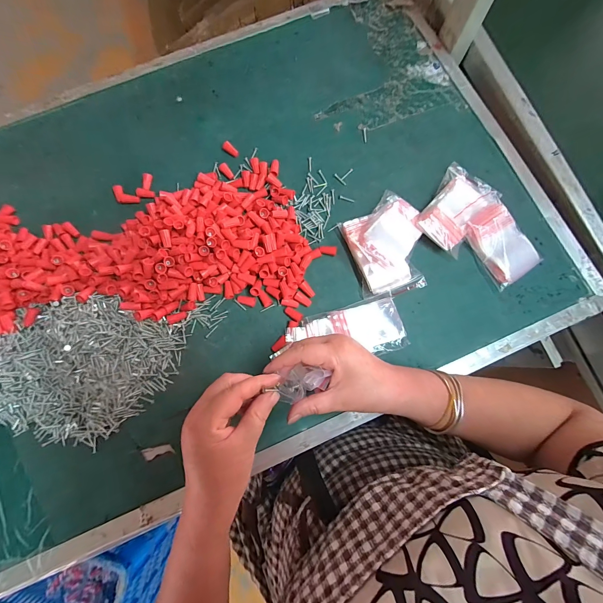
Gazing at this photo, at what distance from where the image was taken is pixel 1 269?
1.239ft

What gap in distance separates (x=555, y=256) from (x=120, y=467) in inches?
23.34

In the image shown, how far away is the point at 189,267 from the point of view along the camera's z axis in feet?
1.178

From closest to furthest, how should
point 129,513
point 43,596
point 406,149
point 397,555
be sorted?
point 397,555 → point 129,513 → point 406,149 → point 43,596

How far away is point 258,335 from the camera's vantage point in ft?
1.234

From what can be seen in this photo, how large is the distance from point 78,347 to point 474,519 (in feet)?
1.338

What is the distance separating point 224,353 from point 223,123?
33.0 cm

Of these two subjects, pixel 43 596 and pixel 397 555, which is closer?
pixel 397 555

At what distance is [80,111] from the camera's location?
447 millimetres

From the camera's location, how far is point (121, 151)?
0.434 meters

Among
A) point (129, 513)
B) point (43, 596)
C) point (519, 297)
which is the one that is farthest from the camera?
point (43, 596)

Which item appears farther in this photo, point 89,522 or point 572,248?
point 572,248

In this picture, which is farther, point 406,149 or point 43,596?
point 43,596

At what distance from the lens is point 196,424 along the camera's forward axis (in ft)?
0.780

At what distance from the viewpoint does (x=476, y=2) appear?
38.6 cm

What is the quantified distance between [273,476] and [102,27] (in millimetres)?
2413

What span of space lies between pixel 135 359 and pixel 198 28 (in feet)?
2.979

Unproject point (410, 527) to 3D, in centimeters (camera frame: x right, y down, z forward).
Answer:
(7.8, 16.3, 21.4)

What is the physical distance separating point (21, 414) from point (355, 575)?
398 millimetres

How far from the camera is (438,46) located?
0.456 meters

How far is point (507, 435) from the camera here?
0.292 metres

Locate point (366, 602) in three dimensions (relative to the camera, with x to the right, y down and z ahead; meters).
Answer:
(0.042, 0.193, 0.190)

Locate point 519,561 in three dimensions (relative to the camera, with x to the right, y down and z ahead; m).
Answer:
(0.125, 0.150, 0.171)
